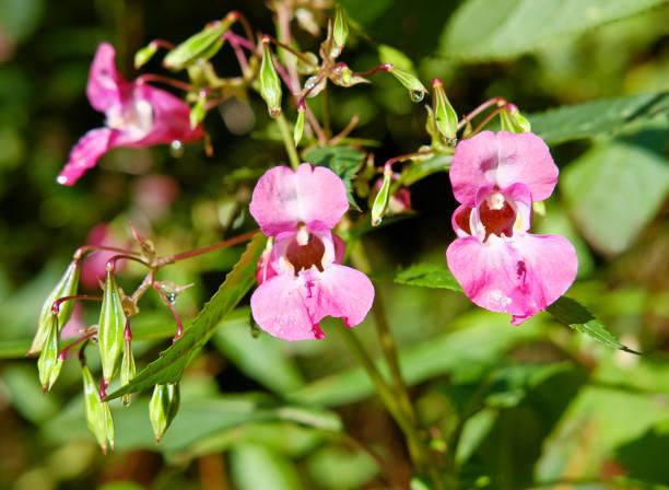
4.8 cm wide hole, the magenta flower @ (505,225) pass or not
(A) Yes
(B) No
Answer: A
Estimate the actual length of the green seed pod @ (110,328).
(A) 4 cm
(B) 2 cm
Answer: B
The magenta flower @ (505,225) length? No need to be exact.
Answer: 4 cm
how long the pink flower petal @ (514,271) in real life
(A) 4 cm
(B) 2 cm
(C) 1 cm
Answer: B
